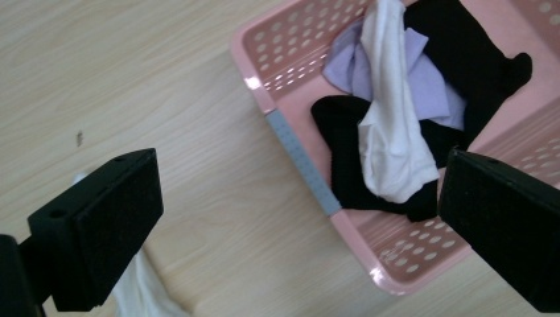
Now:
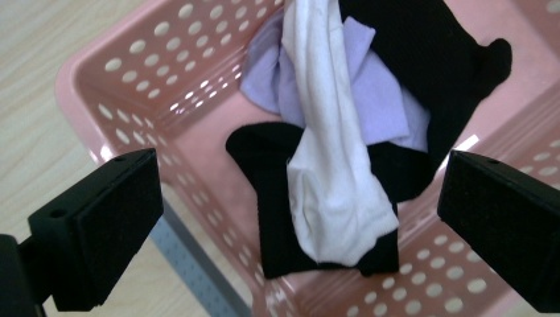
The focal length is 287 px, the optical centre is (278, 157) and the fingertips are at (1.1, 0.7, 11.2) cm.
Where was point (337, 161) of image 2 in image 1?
[399, 119]
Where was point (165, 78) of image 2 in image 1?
[276, 56]
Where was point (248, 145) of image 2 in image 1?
[329, 109]
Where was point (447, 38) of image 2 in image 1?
[481, 49]
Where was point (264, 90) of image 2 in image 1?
[342, 74]
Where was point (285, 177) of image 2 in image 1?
[356, 133]
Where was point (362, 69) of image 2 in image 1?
[415, 65]
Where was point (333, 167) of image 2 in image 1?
[396, 123]
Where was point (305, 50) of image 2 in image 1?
[381, 43]
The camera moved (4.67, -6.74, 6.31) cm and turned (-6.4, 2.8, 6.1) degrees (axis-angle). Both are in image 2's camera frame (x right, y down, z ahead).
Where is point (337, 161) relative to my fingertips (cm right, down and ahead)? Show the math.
Same point in image 1: (399, 119)
Lens distortion: small
With the camera's turn undone = (399, 119) rotated by (6.4, -2.8, -6.1) degrees = (379, 75)
Parallax in y = 75 - 161 = -86 px
Pixels from centre = 75 - 157 = -82 px
Depth = (focal length * move down - pixels from centre * move ahead) / parallax = (287 * (-6.74) - (-82) * 6.31) / (-86) = (-1934.38 - (-517.42)) / (-86) = -1416.96 / (-86) = 16.5 cm
Right of the camera = (x - centre x) * depth / focal length = (337 - 278) * 16.5 / 287 = 3.4 cm
Down from the camera = (y - centre y) * depth / focal length = (161 - 157) * 16.5 / 287 = 0.2 cm
From the fingertips = (right, down, depth) - fingertips = (3.4, 0.2, 16.5) - (1.1, 0.7, 11.2) = (2.3, -0.5, 5.3) cm
Between the fingers? no
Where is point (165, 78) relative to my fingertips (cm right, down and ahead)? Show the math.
Same point in image 1: (276, 56)
Lens distortion: small
With the camera's turn undone = (276, 56) rotated by (6.4, -2.8, -6.1) degrees = (249, 20)
Parallax in x = 249 - 165 = 84 px
Pixels from centre = 249 - 278 = -29 px
Depth = (focal length * move right - pixels from centre * move ahead) / parallax = (287 * 4.67 - (-29) * 6.31) / 84 = (1340.29 - (-182.99)) / 84 = 1523.28 / 84 = 18.1 cm
Right of the camera = (x - centre x) * depth / focal length = (165 - 278) * 18.1 / 287 = -7.1 cm
Down from the camera = (y - centre y) * depth / focal length = (78 - 157) * 18.1 / 287 = -5.0 cm
From the fingertips = (right, down, depth) - fingertips = (-7.1, -5.0, 18.1) - (1.1, 0.7, 11.2) = (-8.2, -5.7, 6.9) cm
Between the fingers? no
